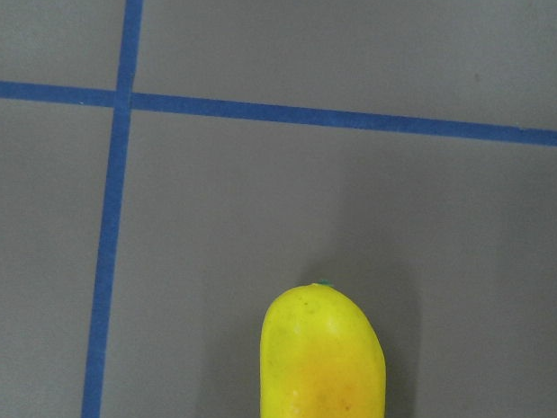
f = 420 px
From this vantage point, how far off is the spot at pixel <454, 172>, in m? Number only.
0.25
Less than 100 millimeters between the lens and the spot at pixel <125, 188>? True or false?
False
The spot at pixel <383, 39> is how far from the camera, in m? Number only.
0.25
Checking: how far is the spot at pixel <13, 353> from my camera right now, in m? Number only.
0.23
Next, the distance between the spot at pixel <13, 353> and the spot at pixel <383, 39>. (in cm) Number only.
28
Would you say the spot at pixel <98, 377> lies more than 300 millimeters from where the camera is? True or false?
False
